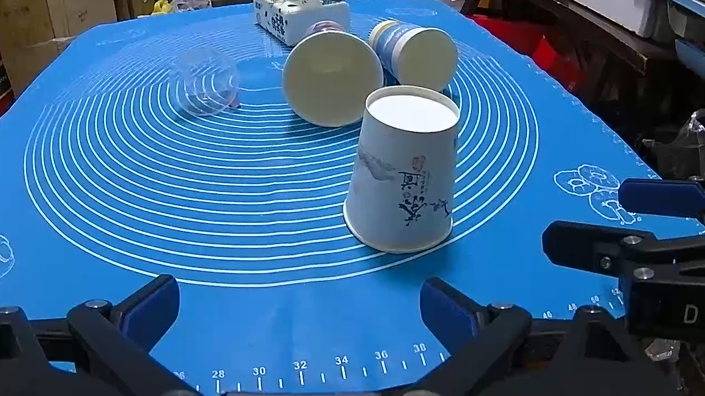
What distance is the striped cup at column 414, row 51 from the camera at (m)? About 0.354 meters from the camera.
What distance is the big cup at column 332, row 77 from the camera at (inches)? It's 12.5 inches away.
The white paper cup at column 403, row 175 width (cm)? 5.6 centimeters or so.
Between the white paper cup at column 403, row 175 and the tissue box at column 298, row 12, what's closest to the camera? The nearer one is the white paper cup.
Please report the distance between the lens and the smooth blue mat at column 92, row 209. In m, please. It's about 0.270 meters away.
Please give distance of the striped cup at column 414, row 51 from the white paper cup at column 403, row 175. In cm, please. About 19.8 centimeters apart.
